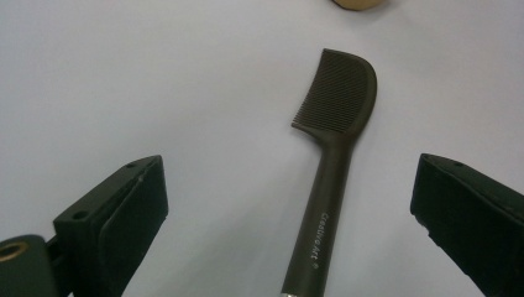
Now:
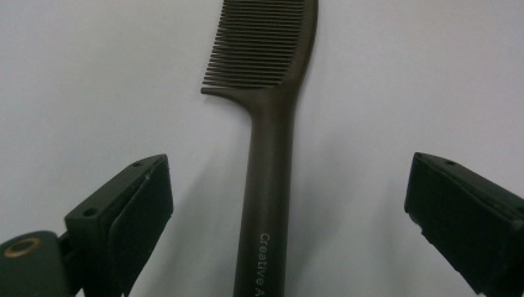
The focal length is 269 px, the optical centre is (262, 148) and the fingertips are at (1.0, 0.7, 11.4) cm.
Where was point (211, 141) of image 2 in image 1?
[290, 158]
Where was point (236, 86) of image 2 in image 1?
[314, 127]
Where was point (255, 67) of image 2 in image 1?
[329, 118]
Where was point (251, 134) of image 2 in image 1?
[320, 161]
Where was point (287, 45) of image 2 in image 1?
[353, 109]
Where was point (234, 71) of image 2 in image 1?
[314, 118]
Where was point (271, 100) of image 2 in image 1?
[337, 141]
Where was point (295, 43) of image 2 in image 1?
[359, 109]
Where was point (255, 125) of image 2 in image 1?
[323, 156]
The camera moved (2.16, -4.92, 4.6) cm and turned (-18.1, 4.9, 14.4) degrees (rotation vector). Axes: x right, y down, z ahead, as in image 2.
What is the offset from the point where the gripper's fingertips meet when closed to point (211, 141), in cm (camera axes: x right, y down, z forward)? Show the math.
Match in image 1: (290, 158)
Lens distortion: small
With the camera's turn undone = (290, 158) rotated by (18.1, -4.9, -14.4) degrees = (258, 67)
Shift in y = 67 - 141 = -74 px
Pixels from centre = 67 - 148 = -81 px
Depth = (focal length × move down - pixels from centre × move ahead) / shift = (269 × (-4.92) - (-81) × 4.6) / (-74) = (-1323.48 - (-372.6)) / (-74) = -950.88 / (-74) = 12.8 cm
Right of the camera = (x - centre x) × depth / focal length = (211 - 262) × 12.8 / 269 = -2.4 cm
Down from the camera = (y - centre y) × depth / focal length = (141 - 148) × 12.8 / 269 = -0.3 cm
From the fingertips = (right, down, depth) - fingertips = (-2.4, -0.3, 12.8) - (1.0, 0.7, 11.4) = (-3.4, -1.0, 1.4) cm
Between the fingers? no
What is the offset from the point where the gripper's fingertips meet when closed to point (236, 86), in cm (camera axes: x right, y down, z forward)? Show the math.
Match in image 1: (314, 127)
Lens distortion: small
With the camera's turn undone = (314, 127) rotated by (18.1, -4.9, -14.4) degrees = (275, 27)
Shift in y = 27 - 86 = -59 px
Pixels from centre = 27 - 148 = -121 px
Depth = (focal length × move down - pixels from centre × move ahead) / shift = (269 × (-4.92) - (-121) × 4.6) / (-59) = (-1323.48 - (-556.6)) / (-59) = -766.88 / (-59) = 13.0 cm
Right of the camera = (x - centre x) × depth / focal length = (236 - 262) × 13.0 / 269 = -1.3 cm
Down from the camera = (y - centre y) × depth / focal length = (86 - 148) × 13.0 / 269 = -3.0 cm
From the fingertips = (right, down, depth) - fingertips = (-1.3, -3.0, 13.0) - (1.0, 0.7, 11.4) = (-2.3, -3.7, 1.6) cm
Between the fingers? no
